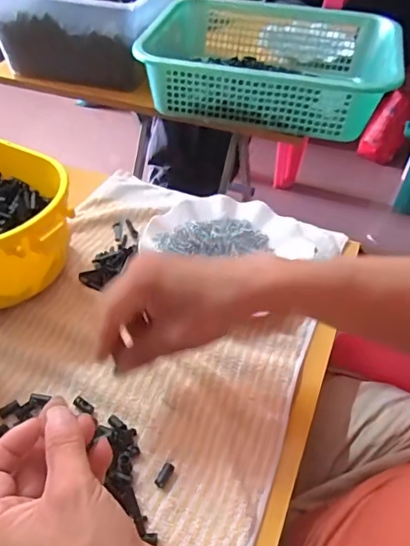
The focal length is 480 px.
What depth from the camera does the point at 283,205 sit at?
1.553 m

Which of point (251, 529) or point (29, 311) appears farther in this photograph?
point (29, 311)

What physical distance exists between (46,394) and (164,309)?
15.9 centimetres

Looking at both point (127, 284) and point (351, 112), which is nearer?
point (127, 284)

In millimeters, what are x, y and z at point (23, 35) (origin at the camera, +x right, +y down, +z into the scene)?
(-310, -399, 824)

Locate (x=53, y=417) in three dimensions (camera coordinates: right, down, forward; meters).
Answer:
(-0.091, 0.087, 0.273)

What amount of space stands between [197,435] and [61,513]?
177mm

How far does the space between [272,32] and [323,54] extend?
101 millimetres

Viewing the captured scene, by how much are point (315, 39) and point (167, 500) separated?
2.838ft

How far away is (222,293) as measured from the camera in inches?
13.12

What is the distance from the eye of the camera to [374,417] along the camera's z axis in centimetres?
46.5

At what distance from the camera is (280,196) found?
155.9 centimetres

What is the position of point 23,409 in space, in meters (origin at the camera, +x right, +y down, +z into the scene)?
(-0.157, 0.119, 0.391)

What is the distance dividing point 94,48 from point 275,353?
636mm

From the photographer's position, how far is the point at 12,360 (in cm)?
42.7

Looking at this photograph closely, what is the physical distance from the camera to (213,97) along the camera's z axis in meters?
0.750

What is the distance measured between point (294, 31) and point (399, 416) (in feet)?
2.440

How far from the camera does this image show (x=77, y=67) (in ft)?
2.840

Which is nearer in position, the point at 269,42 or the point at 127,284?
the point at 127,284

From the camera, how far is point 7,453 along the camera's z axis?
0.266 meters

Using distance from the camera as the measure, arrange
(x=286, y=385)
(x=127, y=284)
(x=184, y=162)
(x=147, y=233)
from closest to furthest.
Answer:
(x=127, y=284), (x=286, y=385), (x=147, y=233), (x=184, y=162)

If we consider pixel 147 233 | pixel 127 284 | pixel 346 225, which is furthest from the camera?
pixel 346 225

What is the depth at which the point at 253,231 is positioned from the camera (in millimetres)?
570
